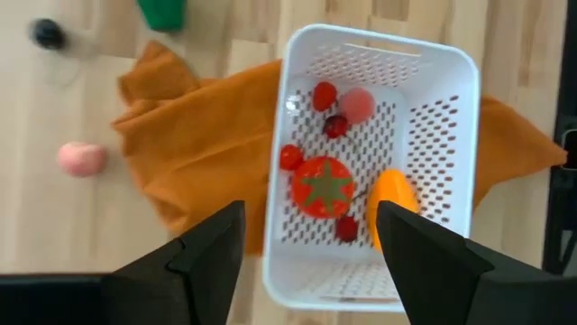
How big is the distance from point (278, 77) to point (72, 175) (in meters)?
0.210

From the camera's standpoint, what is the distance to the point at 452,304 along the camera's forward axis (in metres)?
0.066

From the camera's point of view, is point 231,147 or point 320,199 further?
point 231,147

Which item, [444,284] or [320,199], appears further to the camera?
[320,199]

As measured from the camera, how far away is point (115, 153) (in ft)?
0.895

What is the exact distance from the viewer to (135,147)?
0.258m

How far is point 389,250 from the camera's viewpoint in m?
0.096

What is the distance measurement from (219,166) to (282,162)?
0.186 ft

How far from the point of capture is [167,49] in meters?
0.273

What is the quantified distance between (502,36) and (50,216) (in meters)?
0.494

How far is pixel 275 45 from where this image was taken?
288 millimetres

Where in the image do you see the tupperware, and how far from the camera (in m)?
(441, 135), 0.248 m

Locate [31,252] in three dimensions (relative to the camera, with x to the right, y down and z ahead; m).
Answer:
(-0.238, 0.080, 0.266)

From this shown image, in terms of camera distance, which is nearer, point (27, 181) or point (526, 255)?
point (27, 181)

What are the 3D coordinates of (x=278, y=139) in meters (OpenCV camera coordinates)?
(-0.008, -0.017, 0.194)

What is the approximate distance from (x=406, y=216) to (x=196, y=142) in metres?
0.216

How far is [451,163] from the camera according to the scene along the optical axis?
0.767ft

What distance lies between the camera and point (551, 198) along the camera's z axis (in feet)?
1.059
